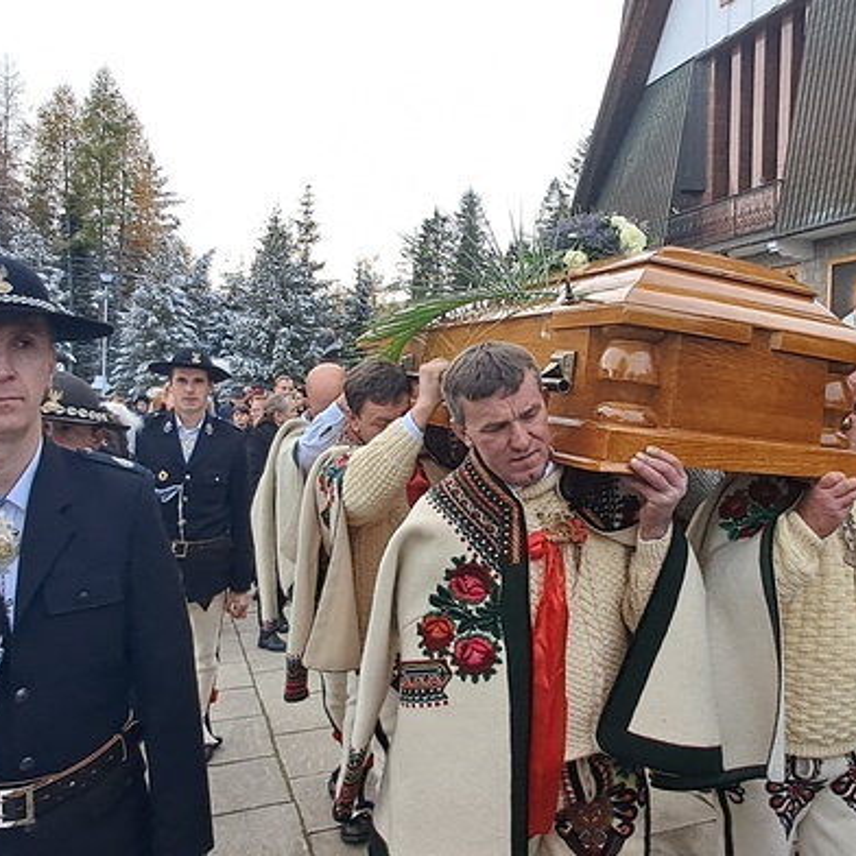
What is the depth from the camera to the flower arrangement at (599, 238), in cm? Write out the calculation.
Edges: (552, 251), (643, 228)
Actual size parallel to the image plane ≈ 32.6 cm
Size in the image = √((643 - 552)² + (251 - 228)²) = 94 px
Focal length ≈ 800 px
Distance from the camera = focal length · actual size / size in the image = 800 · 32.6 / 94 = 277.4 cm
